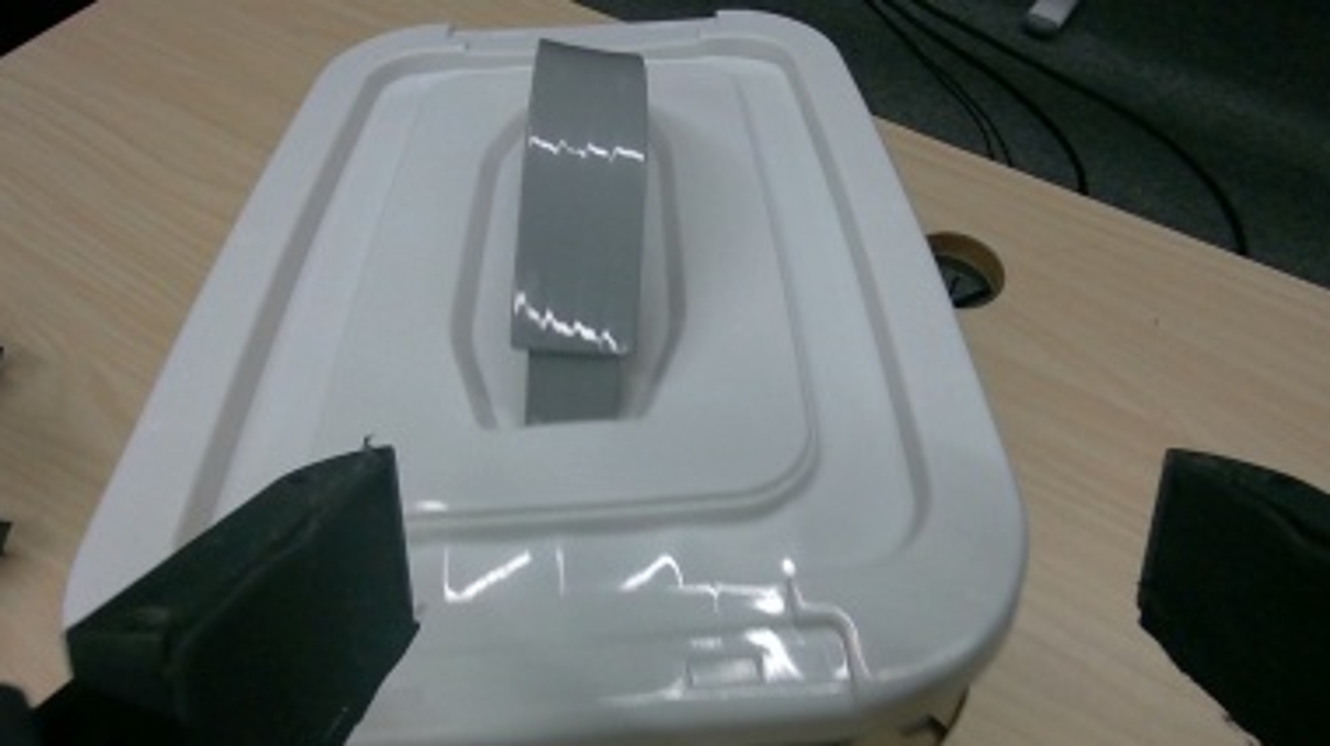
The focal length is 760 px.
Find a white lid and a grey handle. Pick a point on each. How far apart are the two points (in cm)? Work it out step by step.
White lid: at (561, 404), depth: about 18.1 cm
Grey handle: at (579, 225), depth: about 17.9 cm
Gap in the image plane: about 4.2 cm
Depth gap = 18.1 - 17.9 = 0.2 cm
Distance = sqrt(gap in the image plane^2 + depth gap^2) = sqrt(4.2^2 + 0.2^2) = 4.2 cm
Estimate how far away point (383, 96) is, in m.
0.249
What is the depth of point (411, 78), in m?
0.253
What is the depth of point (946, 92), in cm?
136.5
